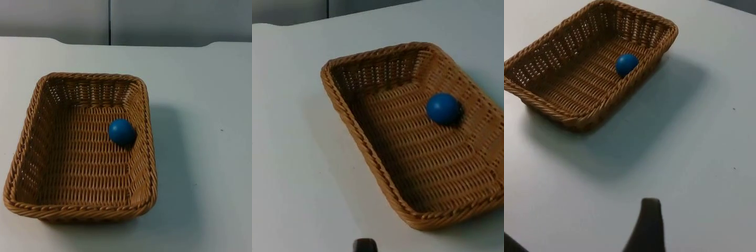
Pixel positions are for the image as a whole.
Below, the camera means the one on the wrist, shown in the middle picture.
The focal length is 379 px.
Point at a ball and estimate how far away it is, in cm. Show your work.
Location: (443, 108)
Edges: (427, 101), (461, 118)
Size in the image = √((461 - 427)² + (118 - 101)²) = 38 px
Actual size ≈ 5.5 cm
Distance from the camera = focal length · actual size / size in the image = 379 · 5.5 / 38 = 54.9 cm
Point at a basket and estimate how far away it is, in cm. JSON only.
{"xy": [432, 134], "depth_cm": 54.3}
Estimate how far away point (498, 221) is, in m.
0.462
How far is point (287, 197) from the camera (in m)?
0.478
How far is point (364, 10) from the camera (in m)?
0.851
